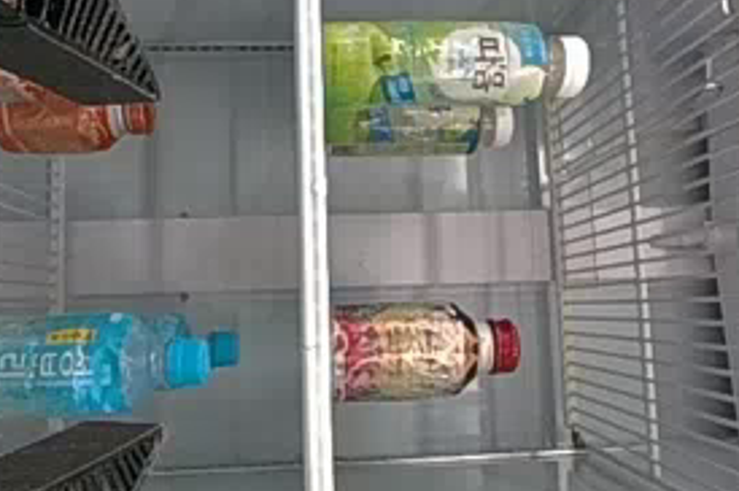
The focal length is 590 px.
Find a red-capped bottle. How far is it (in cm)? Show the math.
Location: (416, 349)
Opposite edges: (427, 306), (427, 397)
Apparent span = 397 - 306 = 91 px
Physical span: about 6.0 cm
Depth = focal length * physical span / apparent span = 590 * 6.0 / 91 = 38.9 cm
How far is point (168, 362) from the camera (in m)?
0.369
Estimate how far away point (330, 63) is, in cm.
36.1
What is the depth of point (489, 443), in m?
0.670
